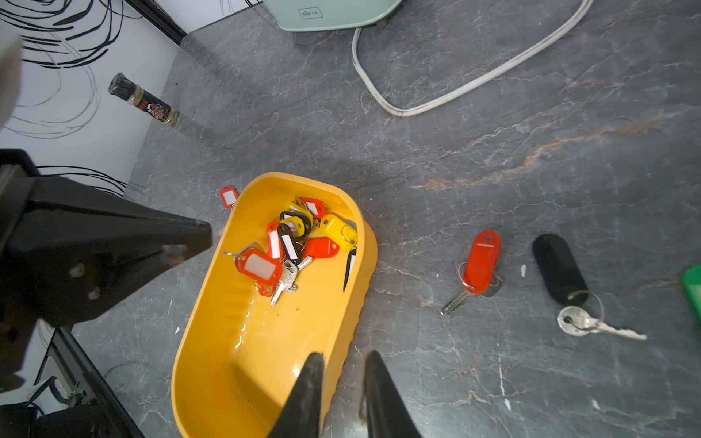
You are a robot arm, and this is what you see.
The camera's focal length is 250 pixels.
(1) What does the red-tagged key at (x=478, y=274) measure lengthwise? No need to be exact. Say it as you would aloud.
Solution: Five centimetres
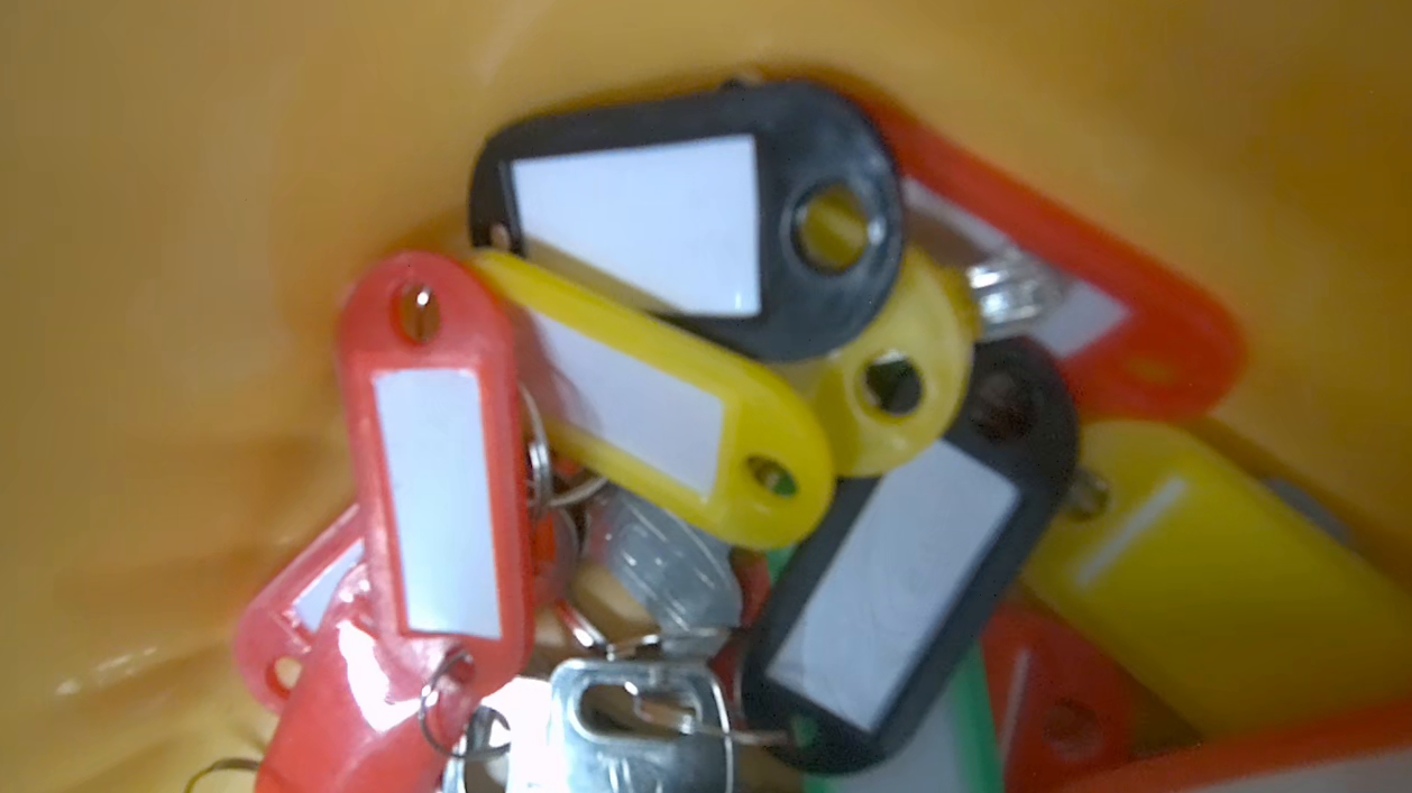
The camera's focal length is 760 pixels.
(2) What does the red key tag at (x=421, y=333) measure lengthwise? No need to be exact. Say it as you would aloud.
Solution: Four centimetres
